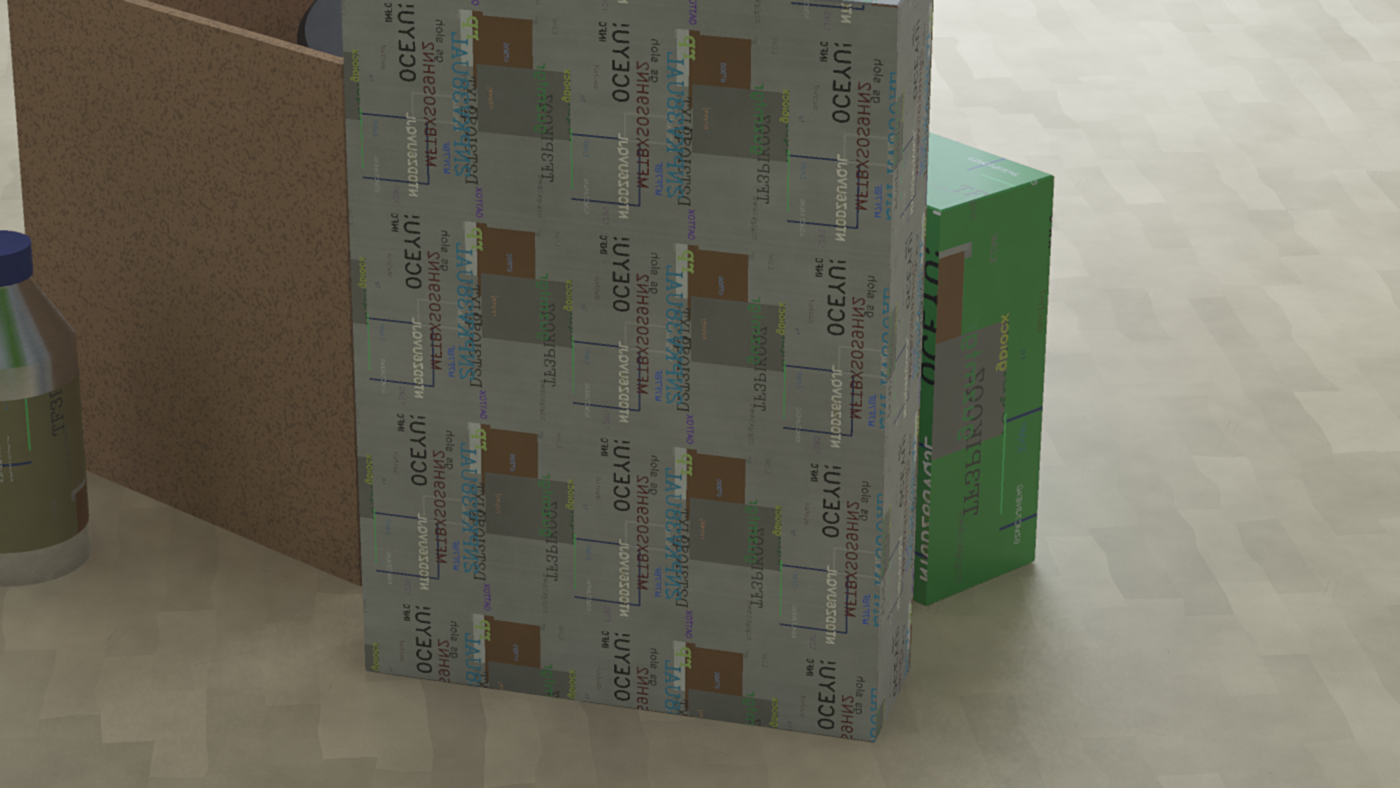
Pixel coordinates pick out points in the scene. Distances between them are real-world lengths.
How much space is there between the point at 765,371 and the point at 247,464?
0.28 metres

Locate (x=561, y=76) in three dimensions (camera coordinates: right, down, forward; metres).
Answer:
(-0.048, -0.111, 1.181)

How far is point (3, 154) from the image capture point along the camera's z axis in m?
1.85

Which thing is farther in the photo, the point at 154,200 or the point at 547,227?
the point at 154,200

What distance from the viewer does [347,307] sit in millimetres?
1318

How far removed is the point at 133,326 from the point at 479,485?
23.2cm

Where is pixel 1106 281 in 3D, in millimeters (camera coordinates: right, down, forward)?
(202, -56, 1682)

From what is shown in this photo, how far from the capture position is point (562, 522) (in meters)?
1.25

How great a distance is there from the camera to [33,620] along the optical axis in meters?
1.34

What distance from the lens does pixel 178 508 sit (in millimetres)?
1430

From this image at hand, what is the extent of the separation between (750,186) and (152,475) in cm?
37.5

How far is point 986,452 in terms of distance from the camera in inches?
53.04

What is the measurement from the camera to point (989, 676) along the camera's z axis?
1298mm

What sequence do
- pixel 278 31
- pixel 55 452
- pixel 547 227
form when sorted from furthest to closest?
pixel 278 31 > pixel 55 452 > pixel 547 227

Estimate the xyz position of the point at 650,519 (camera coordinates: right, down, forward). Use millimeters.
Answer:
(-18, 46, 1239)

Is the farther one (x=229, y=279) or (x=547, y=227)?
(x=229, y=279)

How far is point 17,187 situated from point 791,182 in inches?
29.12

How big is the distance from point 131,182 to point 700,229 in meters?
0.31

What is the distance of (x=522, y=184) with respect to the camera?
1.20 metres

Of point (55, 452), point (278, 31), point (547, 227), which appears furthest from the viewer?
point (278, 31)

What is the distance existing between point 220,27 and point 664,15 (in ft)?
0.78

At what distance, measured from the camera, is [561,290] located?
1213 millimetres
